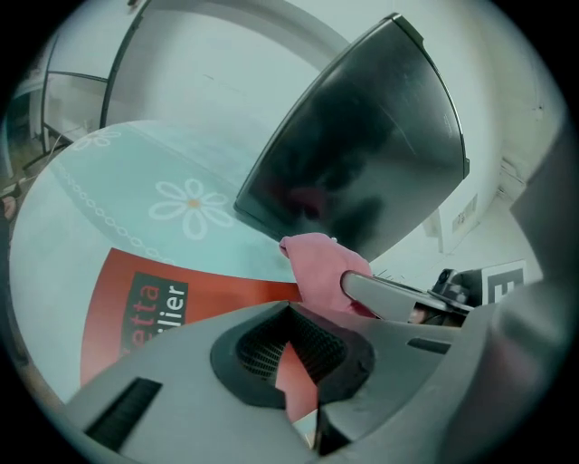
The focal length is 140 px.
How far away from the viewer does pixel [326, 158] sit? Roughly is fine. Somewhere near 18 centimetres.
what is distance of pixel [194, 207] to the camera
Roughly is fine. It's about 21 centimetres away.
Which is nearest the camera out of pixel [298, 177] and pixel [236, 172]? I'd say pixel [298, 177].
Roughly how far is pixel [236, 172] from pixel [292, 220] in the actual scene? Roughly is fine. Roughly 27 centimetres in a straight line.
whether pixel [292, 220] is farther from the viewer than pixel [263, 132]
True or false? False
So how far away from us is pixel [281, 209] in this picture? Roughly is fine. 24 centimetres.
